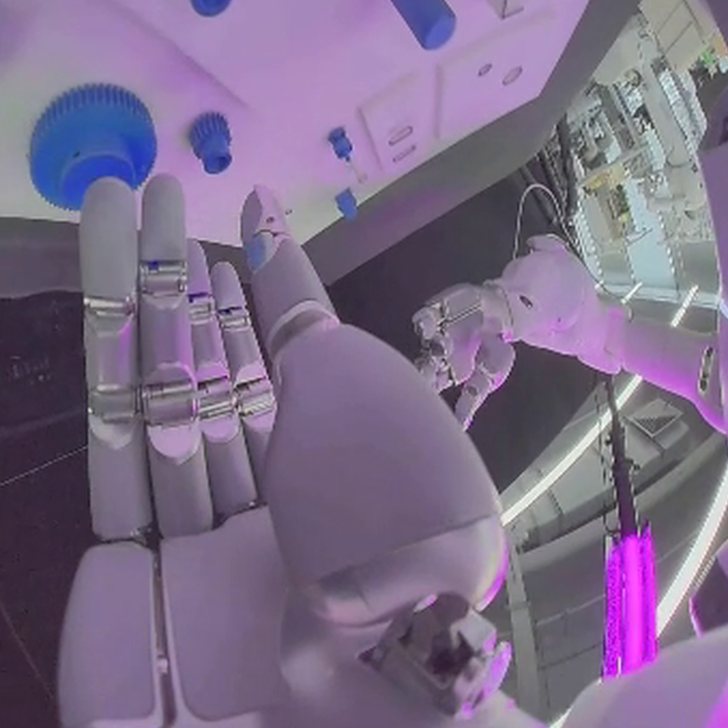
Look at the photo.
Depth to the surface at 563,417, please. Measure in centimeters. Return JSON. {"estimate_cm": 129.1}
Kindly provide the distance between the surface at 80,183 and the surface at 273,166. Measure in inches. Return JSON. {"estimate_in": 5.4}
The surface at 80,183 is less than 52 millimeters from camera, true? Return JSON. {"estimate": false}
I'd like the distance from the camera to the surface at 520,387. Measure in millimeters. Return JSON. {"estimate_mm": 1202}
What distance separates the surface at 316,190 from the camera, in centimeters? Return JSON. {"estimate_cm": 25.4}
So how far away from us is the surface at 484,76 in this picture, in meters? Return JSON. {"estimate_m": 0.184}
